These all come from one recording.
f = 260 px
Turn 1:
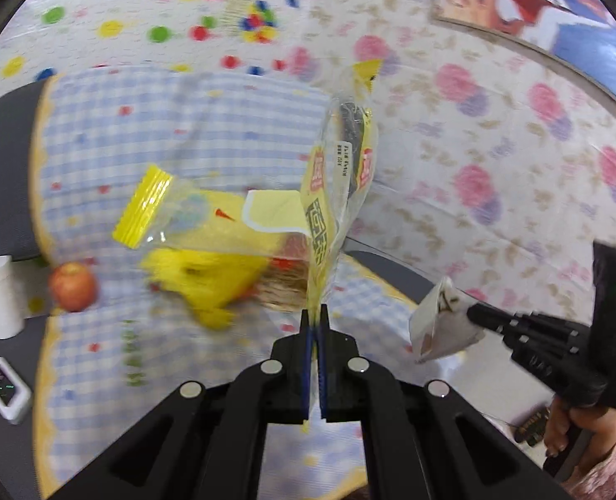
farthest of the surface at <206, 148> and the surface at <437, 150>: the surface at <437, 150>
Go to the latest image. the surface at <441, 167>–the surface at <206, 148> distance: 54.0 centimetres
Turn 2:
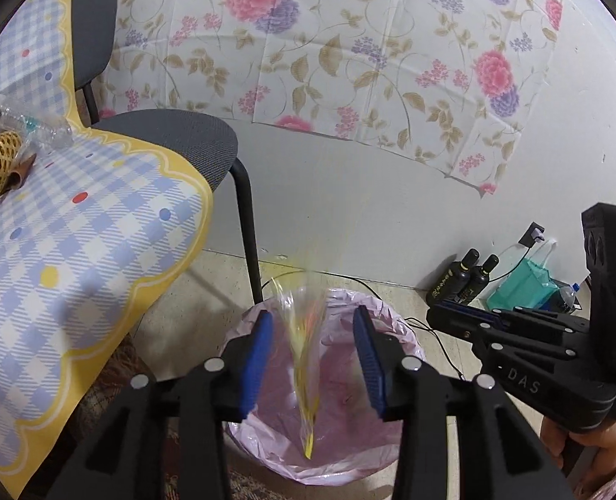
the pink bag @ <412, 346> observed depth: 32.7 centimetres
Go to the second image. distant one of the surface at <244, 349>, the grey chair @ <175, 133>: the grey chair @ <175, 133>
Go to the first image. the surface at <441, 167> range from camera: 56.3 centimetres
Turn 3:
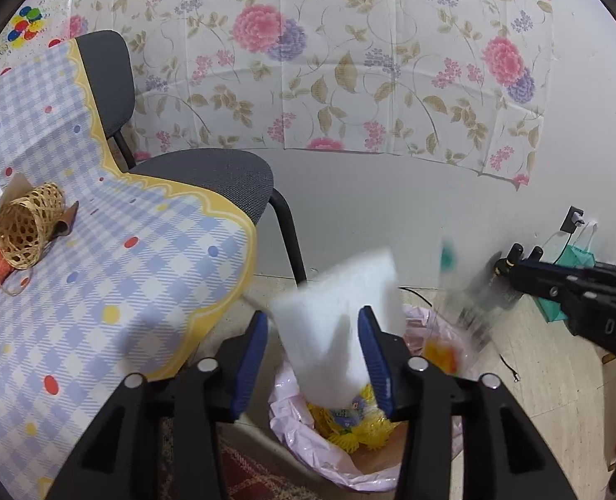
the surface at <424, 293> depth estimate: 72.2 centimetres
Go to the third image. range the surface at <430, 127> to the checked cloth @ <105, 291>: 56.9 centimetres
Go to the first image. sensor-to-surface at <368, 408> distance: 5.7 centimetres
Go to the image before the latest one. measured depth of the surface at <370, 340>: 9.3 centimetres
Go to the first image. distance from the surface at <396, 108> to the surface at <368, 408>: 70.6 centimetres
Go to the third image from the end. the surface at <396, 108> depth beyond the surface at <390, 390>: 51.8 centimetres
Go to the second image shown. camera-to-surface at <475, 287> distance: 66.1 centimetres
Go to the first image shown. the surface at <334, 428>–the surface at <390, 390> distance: 18.6 centimetres
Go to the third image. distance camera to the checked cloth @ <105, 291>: 15.0 centimetres
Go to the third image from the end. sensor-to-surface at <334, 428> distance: 19.6 centimetres
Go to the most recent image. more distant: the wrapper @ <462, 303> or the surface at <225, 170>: the wrapper @ <462, 303>
